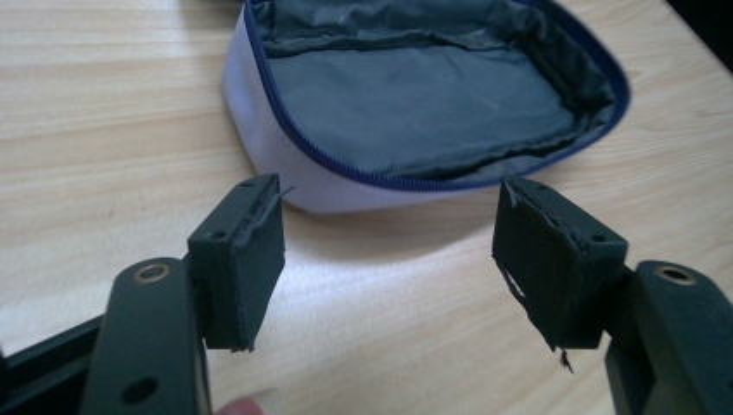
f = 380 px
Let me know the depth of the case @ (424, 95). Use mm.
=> Depth: 215mm.
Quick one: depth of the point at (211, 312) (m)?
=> About 0.075m from the camera.
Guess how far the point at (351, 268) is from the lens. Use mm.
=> Estimated at 163mm.
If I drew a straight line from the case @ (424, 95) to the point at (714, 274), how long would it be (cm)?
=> Roughly 22.3cm.
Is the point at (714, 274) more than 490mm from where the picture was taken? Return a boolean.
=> False
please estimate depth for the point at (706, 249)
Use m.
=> It's 0.251m away.
